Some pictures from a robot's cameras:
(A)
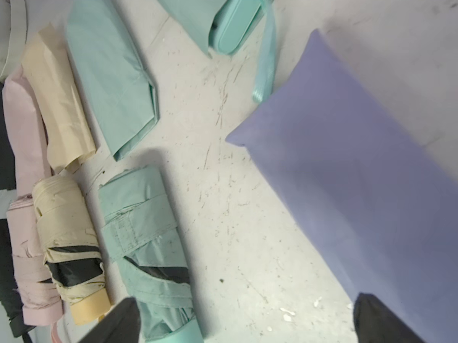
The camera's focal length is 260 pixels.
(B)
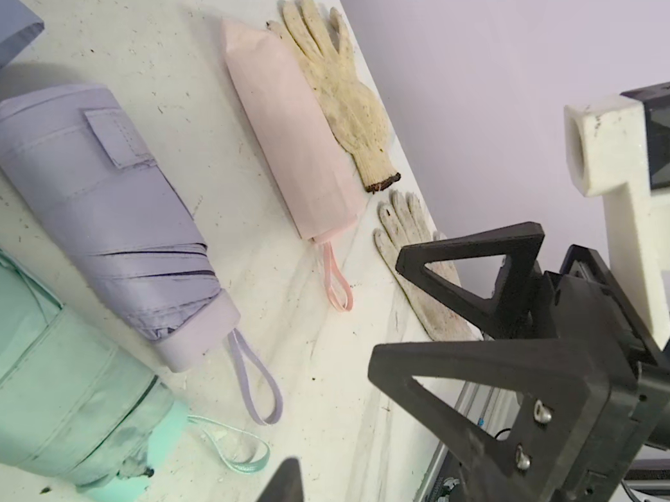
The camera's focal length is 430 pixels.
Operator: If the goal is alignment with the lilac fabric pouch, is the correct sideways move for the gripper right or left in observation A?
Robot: right
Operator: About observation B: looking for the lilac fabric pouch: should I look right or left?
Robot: left
